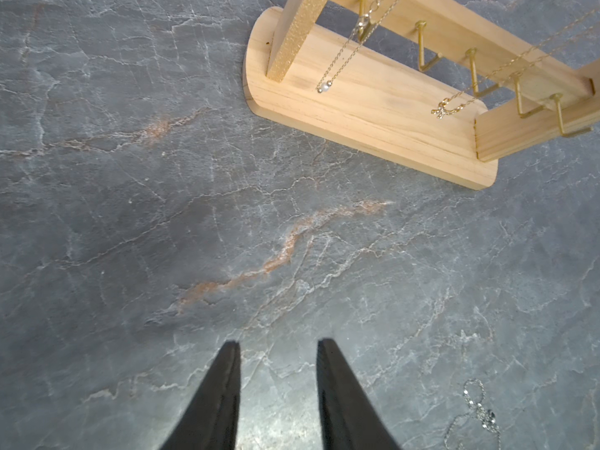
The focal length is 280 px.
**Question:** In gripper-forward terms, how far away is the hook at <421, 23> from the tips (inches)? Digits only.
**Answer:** 4.9

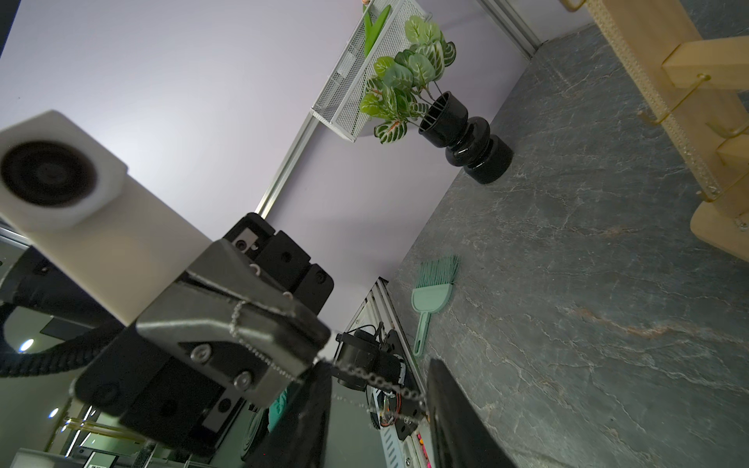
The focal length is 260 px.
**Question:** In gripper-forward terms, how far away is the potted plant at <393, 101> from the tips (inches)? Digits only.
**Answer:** 17.4

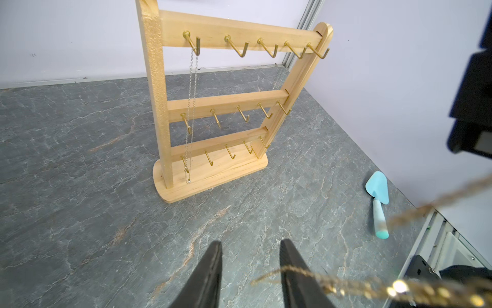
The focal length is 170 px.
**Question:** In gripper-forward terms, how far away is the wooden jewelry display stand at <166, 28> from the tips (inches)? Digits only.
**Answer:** 4.2

